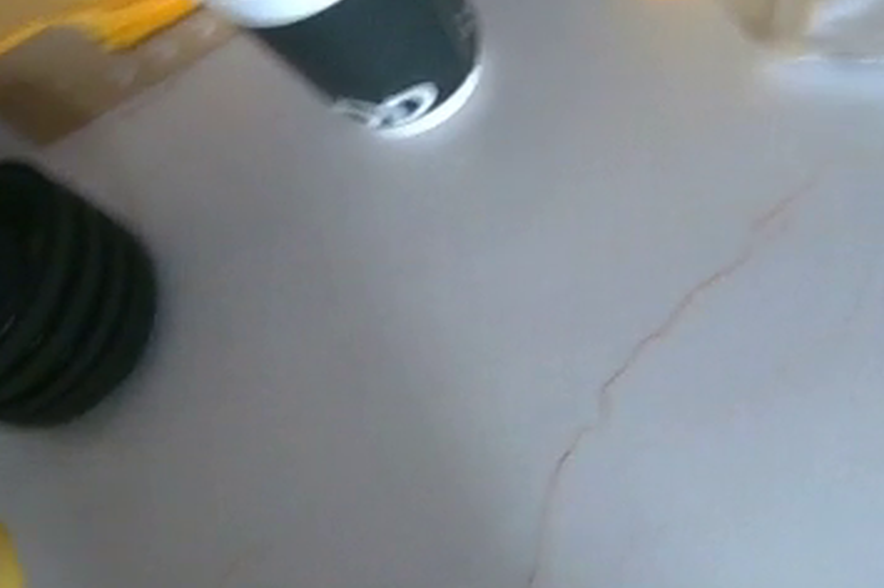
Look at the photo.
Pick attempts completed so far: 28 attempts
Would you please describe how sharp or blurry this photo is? The photo is rather blurry and soft, with little fine detail.
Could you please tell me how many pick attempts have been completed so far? So far, 28 pick attempts have been completed.
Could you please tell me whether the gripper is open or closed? Can't tell from this view
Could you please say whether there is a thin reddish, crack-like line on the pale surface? Yes, a thin reddish, crack-like line runs across the pale surface.
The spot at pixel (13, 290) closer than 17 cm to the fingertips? No
